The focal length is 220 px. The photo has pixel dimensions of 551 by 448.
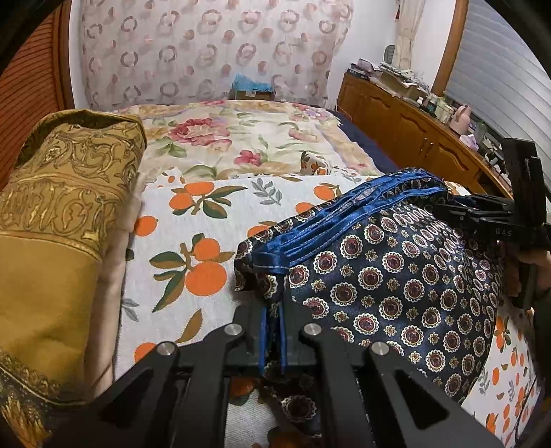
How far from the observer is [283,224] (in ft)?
0.46

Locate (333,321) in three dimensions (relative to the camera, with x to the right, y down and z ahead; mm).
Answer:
(34, 57, 114)

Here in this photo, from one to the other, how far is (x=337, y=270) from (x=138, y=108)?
121.6cm

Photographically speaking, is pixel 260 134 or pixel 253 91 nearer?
pixel 260 134

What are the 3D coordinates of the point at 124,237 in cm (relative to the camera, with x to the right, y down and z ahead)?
(-9.7, 0.8, 11.6)

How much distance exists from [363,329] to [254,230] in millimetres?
101

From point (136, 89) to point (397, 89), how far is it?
2035 millimetres

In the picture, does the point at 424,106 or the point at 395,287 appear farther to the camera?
the point at 424,106

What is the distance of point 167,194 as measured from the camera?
0.17m

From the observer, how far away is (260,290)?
9.8cm

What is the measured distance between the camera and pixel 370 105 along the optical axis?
59.35 inches

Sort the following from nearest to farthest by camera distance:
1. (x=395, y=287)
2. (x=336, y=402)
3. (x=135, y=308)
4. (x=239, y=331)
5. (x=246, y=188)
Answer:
(x=336, y=402)
(x=239, y=331)
(x=135, y=308)
(x=395, y=287)
(x=246, y=188)

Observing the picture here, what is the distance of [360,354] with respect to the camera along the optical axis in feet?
0.21

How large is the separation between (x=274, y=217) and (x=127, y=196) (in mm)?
110

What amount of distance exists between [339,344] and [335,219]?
0.10 m

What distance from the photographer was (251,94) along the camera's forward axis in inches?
57.49

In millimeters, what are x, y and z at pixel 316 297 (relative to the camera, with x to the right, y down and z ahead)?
(25, 43, 122)

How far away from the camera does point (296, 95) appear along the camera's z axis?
172.0 cm

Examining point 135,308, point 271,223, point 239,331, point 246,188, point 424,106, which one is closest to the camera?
point 239,331

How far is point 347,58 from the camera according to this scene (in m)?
1.53

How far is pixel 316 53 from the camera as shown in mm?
1437

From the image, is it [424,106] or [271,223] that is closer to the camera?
[271,223]
